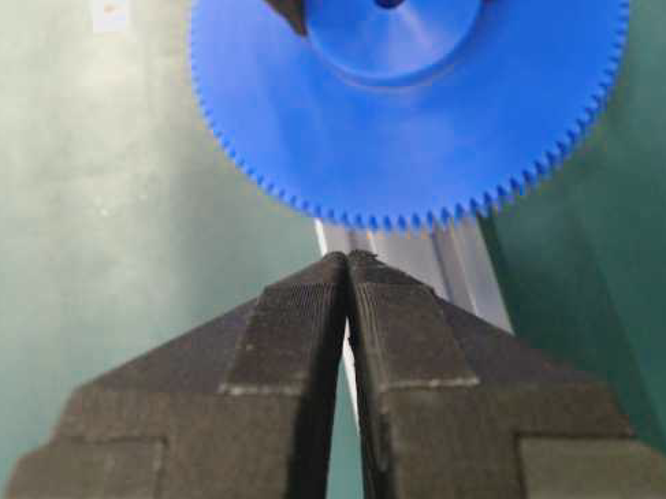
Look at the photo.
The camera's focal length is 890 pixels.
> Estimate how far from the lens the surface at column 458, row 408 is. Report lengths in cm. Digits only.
8.1
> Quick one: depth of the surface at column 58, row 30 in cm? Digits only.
44.8
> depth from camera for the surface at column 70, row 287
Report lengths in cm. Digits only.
36.6
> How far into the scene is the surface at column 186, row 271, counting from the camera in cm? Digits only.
36.3
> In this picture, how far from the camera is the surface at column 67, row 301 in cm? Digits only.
36.3
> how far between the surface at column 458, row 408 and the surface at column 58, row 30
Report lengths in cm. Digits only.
41.5
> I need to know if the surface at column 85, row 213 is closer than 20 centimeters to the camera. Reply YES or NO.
NO
